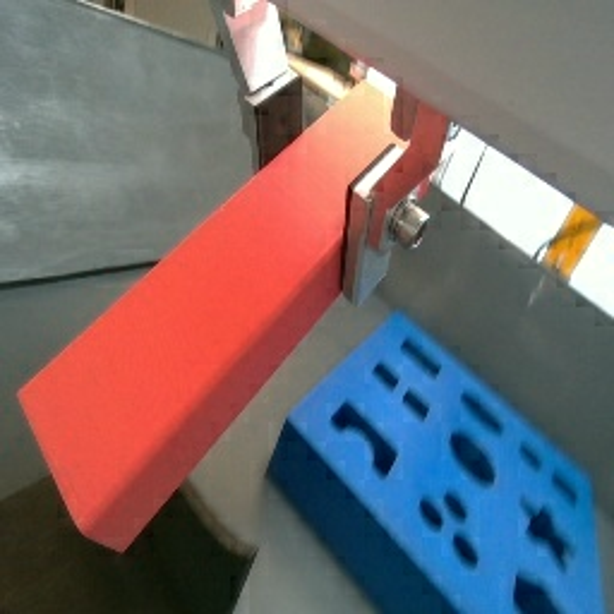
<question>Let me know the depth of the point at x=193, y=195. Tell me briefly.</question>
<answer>The depth of the point at x=193, y=195 is 45.2 cm.</answer>
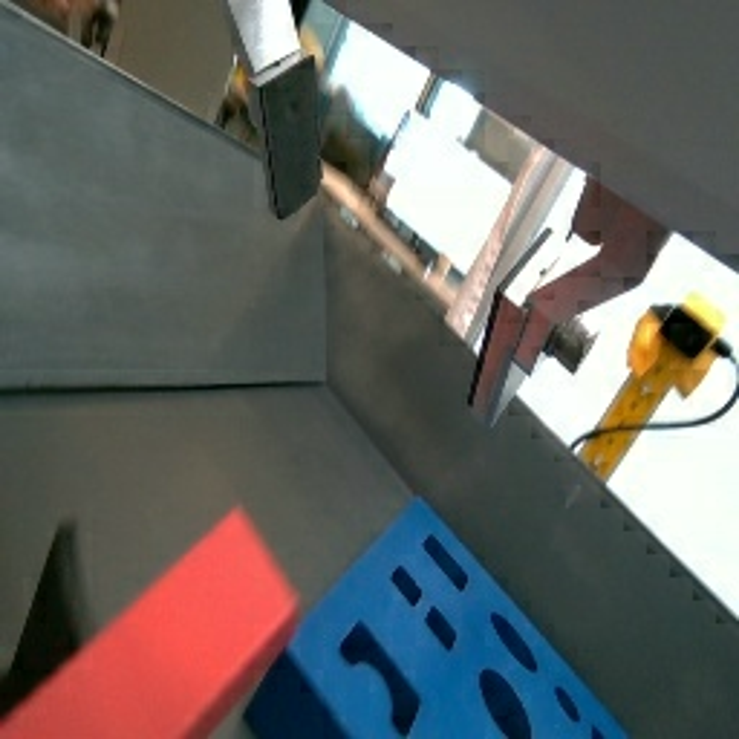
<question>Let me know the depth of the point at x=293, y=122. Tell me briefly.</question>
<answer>The depth of the point at x=293, y=122 is 15.0 cm.</answer>
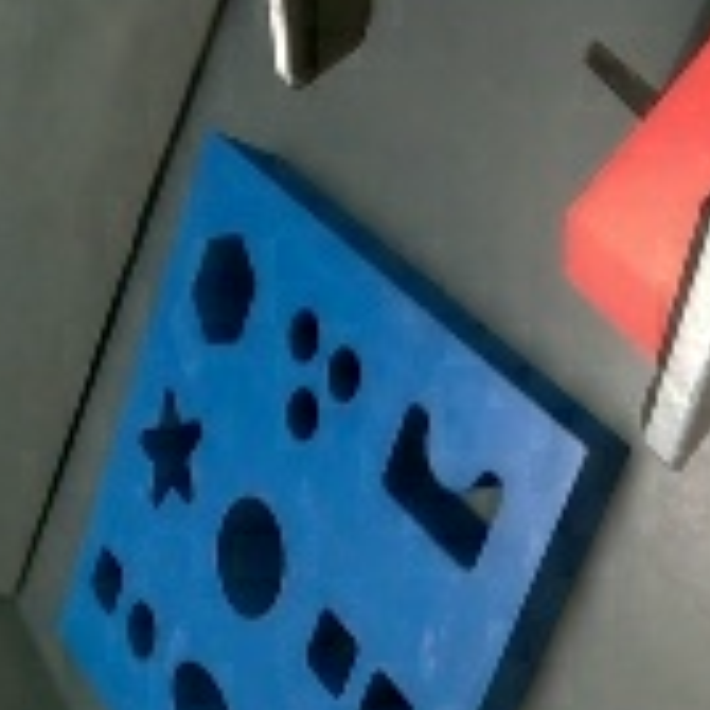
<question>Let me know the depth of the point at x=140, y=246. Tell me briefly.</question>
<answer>The depth of the point at x=140, y=246 is 52.5 cm.</answer>
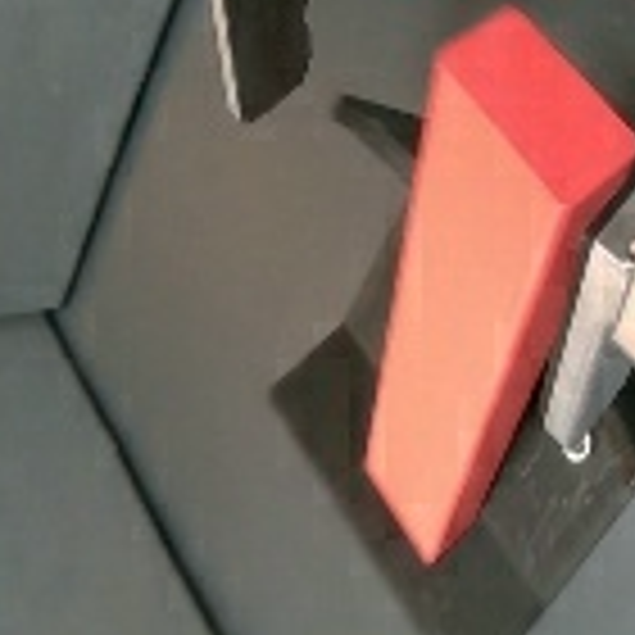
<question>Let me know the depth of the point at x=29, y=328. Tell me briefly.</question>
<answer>The depth of the point at x=29, y=328 is 44.1 cm.</answer>
